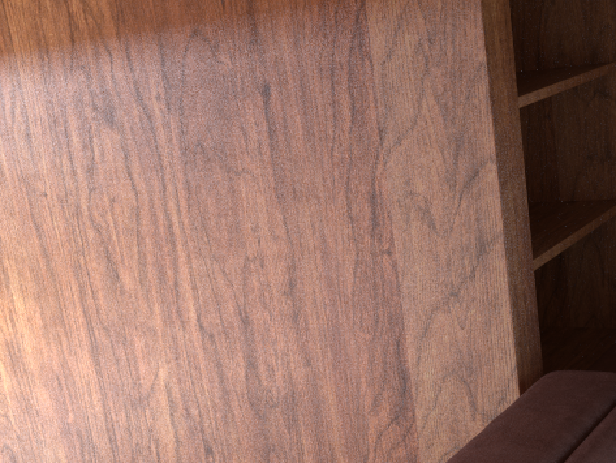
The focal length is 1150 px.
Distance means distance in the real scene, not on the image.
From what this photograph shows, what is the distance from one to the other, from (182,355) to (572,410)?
3.93ft

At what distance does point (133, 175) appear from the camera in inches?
123

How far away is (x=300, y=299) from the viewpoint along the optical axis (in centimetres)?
293

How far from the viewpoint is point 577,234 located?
2.98 m

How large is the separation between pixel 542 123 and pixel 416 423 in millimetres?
1033

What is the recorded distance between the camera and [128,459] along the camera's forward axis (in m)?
3.39

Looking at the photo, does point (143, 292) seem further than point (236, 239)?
Yes

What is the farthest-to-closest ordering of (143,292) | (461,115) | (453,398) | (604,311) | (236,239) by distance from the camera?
1. (604,311)
2. (143,292)
3. (236,239)
4. (453,398)
5. (461,115)

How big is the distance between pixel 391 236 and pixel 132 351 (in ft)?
3.09

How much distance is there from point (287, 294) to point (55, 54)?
94 cm

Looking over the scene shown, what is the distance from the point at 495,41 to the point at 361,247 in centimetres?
57

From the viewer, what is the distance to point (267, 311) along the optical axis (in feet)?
9.81

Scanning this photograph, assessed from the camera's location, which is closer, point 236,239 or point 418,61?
point 418,61

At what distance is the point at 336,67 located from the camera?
8.93ft

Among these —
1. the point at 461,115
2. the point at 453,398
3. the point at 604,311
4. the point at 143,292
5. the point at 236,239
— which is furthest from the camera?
the point at 604,311

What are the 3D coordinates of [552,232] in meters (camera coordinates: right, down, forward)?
(0.62, 0.01, 3.00)

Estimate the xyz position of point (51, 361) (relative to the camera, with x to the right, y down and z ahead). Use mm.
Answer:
(-785, 397, 3472)

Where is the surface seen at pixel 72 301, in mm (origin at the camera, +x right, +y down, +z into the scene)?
(-695, 206, 3364)

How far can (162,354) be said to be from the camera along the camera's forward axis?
3.22 meters

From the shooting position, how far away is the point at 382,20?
264cm

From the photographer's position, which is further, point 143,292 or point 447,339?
point 143,292

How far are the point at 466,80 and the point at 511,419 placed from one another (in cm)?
74

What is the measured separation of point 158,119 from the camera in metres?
3.03
